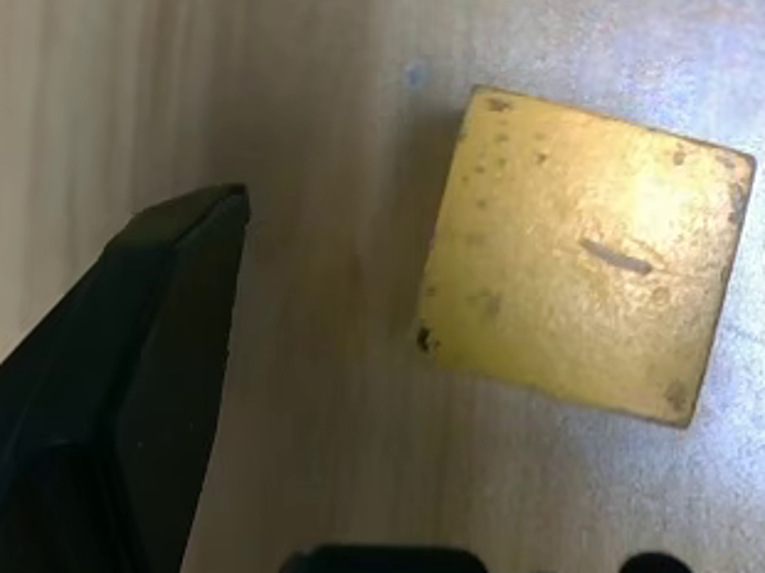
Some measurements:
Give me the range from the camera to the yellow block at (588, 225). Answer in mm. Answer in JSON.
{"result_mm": 121}
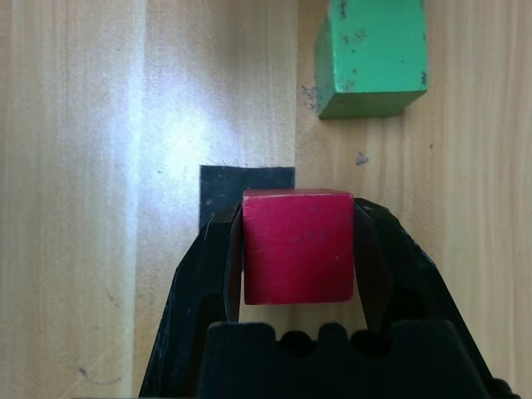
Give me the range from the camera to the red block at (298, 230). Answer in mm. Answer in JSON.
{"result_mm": 114}
